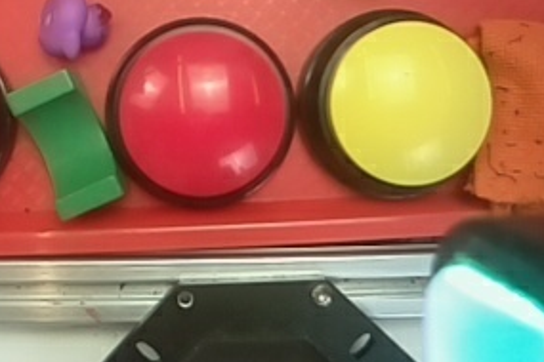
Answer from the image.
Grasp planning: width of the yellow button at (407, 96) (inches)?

I'd put it at 2.7 inches.

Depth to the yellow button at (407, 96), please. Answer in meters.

It's about 0.260 meters away.

